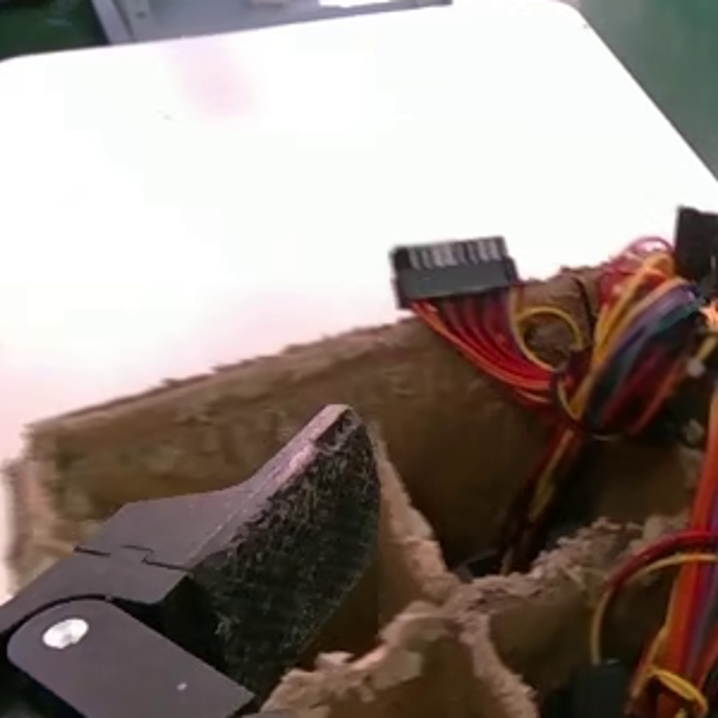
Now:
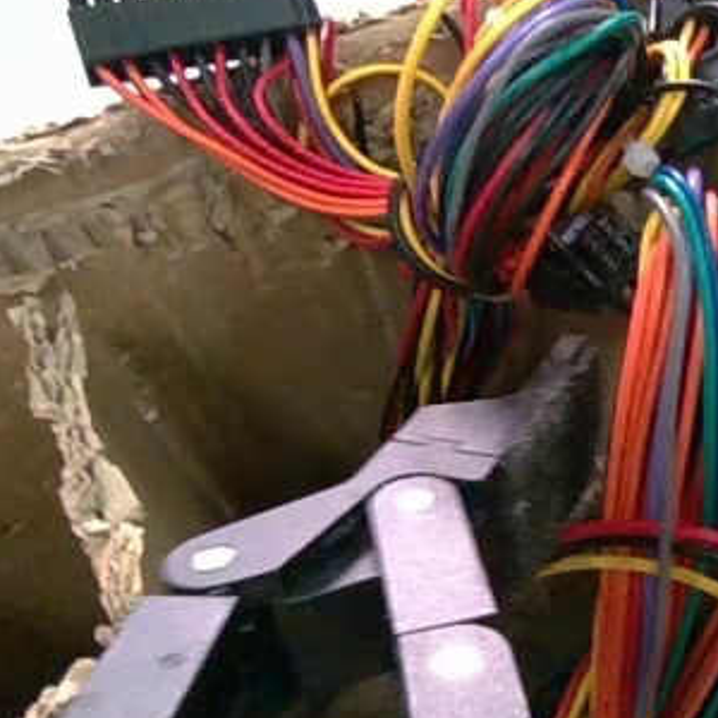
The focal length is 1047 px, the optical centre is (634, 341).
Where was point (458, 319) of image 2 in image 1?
[576, 446]
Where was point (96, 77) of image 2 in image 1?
[407, 305]
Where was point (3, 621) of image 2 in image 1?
hidden
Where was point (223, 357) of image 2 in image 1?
[420, 468]
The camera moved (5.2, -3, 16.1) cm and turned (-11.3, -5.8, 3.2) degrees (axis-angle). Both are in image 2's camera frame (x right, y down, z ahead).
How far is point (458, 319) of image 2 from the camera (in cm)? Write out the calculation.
Same point in image 1: (576, 446)
Lens distortion: small
Corrected for the turn = (576, 446) rotated by (11.3, 5.8, -3.2) degrees = (683, 239)
Parallax in x = 683 − 458 = 225 px
Pixels from centre = 683 − 634 = 49 px
Depth = (focal length × move right − pixels from centre × move ahead) ÷ parallax = (1047 × 5.2 − 49 × 16.1) ÷ 225 = (5444.4 − 788.9) ÷ 225 = 4655.5 ÷ 225 = 20.7 cm
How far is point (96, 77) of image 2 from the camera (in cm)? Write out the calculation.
Same point in image 1: (407, 305)
Lens distortion: small
Corrected for the turn = (407, 305) rotated by (11.3, 5.8, -3.2) degrees = (504, 107)
Parallax in x = 504 − 96 = 408 px
Pixels from centre = 504 − 634 = -130 px
Depth = (focal length × move right − pixels from centre × move ahead) ÷ parallax = (1047 × 5.2 − (-130) × 16.1) ÷ 408 = (5444.4 − (-2093)) ÷ 408 = 7537.4 ÷ 408 = 18.5 cm
